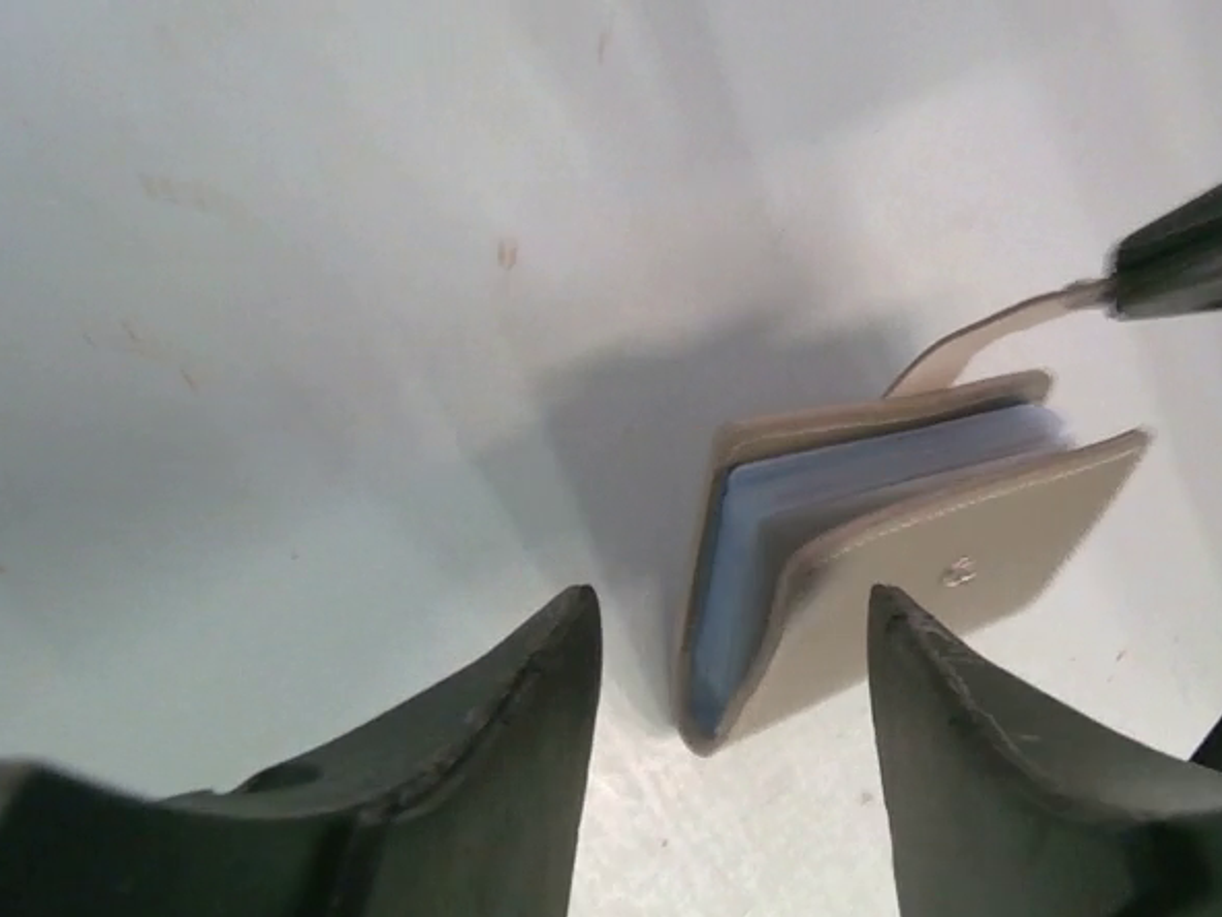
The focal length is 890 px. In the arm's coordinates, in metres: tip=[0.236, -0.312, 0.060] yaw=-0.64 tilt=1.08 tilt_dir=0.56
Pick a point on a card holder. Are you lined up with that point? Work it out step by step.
Card holder: at (921, 490)
Where the gripper would land if lowered vertically: (589, 598)
Gap right in the picture ≈ 0.046 m
Gap up in the picture ≈ 0.022 m
Picture right, in the arm's axes = (cos(yaw), sin(yaw)) = (cos(-0.64), sin(-0.64)) = (0.802, -0.597)
Picture up, in the arm's axes = (-sin(yaw), cos(yaw)) = (0.597, 0.802)
Move = gap right × picture right + gap up × picture up = 0.046 × (0.802, -0.597) + 0.022 × (0.597, 0.802) = (0.050, -0.010) m
Target = tip + move = (0.236, -0.312) + (0.050, -0.010) = (0.286, -0.322) m
Length of the move = √(0.050² + (-0.010)²) = 0.051 m
Lined up (within 0.02 m)? 0.051 ≥ 0.02, so no
